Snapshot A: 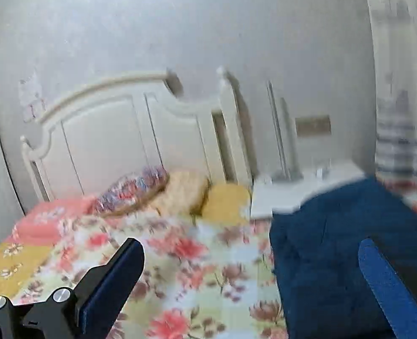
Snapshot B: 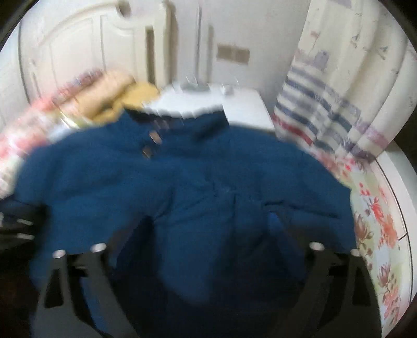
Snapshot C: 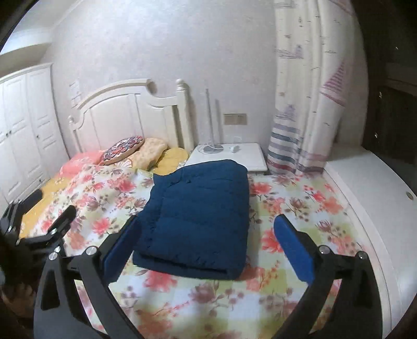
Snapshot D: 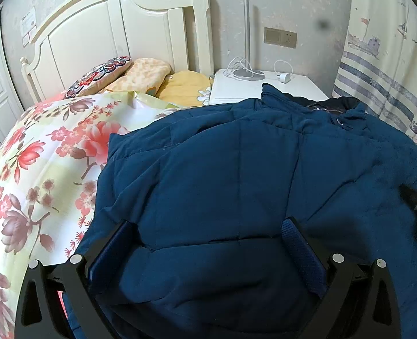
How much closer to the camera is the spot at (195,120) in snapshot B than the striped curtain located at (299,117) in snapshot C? 0.482 metres.
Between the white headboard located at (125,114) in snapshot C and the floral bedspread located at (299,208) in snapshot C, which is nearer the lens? The floral bedspread.
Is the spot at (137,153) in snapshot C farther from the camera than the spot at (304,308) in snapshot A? Yes.
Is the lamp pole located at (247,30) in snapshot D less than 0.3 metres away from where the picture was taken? No.
